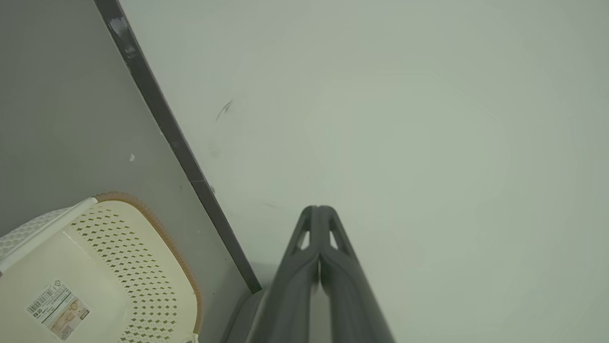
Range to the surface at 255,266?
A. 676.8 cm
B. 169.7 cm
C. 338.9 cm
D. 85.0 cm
D
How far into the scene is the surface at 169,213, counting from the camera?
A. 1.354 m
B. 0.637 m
B
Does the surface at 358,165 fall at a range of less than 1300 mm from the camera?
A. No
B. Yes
B
